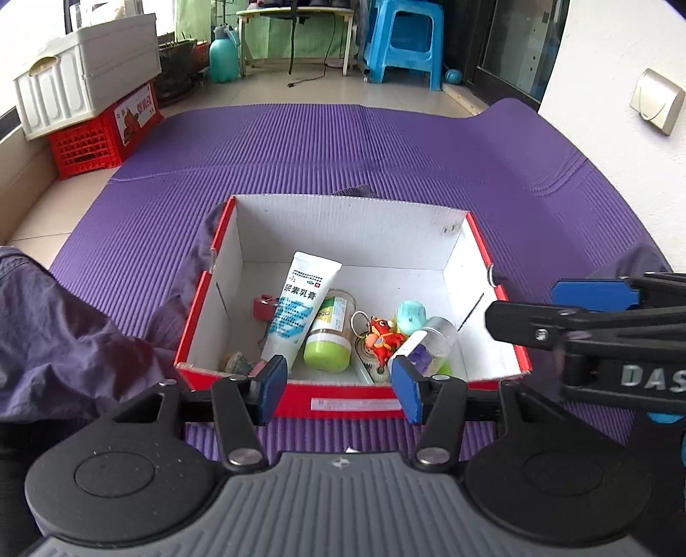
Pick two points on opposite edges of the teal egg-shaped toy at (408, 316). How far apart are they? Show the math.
Actual size ≈ 3.6 cm
Edge pixels: (396, 325), (424, 306)
Size in the image = √((424 − 396)² + (325 − 306)²) = 34 px
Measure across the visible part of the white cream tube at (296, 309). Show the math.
Actual size ≈ 4.0 cm
Edge pixels: (278, 303), (315, 316)
Size in the image = √((315 − 278)² + (316 − 303)²) = 39 px
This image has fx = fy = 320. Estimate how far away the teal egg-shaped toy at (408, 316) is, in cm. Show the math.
Distance from the camera = focal length × actual size / size in the image = 320 × 3.6 / 34 = 33.9 cm
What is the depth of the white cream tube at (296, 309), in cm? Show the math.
Distance from the camera = focal length × actual size / size in the image = 320 × 4.0 / 39 = 32.8 cm
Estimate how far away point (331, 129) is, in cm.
76.0
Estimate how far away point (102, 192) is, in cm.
54.3
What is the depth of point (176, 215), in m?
0.495
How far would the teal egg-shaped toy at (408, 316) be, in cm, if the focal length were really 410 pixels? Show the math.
Distance from the camera = focal length × actual size / size in the image = 410 × 3.6 / 34 = 43.4 cm
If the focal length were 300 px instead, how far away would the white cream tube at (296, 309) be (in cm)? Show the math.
Distance from the camera = focal length × actual size / size in the image = 300 × 4.0 / 39 = 30.8 cm
